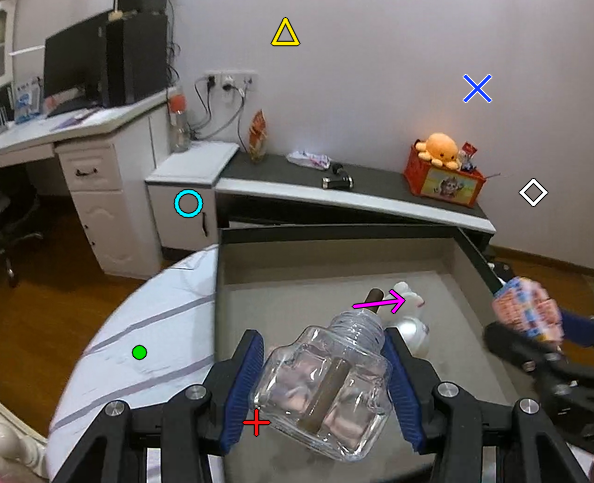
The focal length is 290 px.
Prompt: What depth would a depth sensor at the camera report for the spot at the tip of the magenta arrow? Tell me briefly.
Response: Close to 23 cm.

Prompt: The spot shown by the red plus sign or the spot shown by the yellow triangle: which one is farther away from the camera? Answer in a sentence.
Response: The farther one is the spot shown by the yellow triangle.

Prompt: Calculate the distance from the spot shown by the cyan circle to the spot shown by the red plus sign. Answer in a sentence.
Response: I get 102 cm.

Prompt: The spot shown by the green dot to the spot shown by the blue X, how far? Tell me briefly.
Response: Best guess: 149 cm.

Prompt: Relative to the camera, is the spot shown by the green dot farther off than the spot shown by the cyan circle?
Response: no

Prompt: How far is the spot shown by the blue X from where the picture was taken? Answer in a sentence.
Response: The camera is 100 cm from the spot shown by the blue X.

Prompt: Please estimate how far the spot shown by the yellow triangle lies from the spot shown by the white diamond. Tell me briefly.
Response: About 158 cm, straight-line.

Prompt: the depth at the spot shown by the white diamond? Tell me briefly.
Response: 126 cm, roughly.

